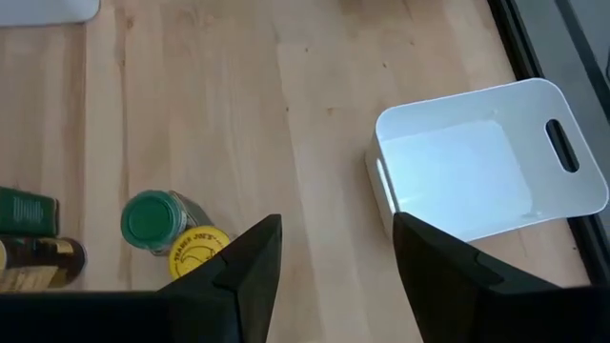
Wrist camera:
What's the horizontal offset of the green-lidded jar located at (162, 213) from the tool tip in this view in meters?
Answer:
0.119 meters left
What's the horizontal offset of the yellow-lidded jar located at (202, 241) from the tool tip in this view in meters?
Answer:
0.087 meters left
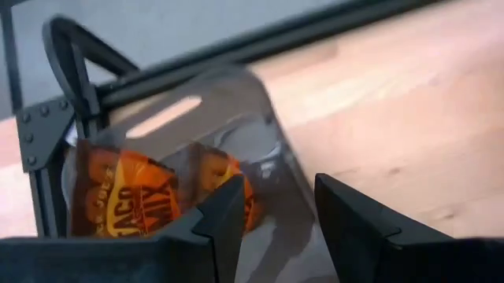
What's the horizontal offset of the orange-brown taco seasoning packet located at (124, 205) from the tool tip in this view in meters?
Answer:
0.084 meters left
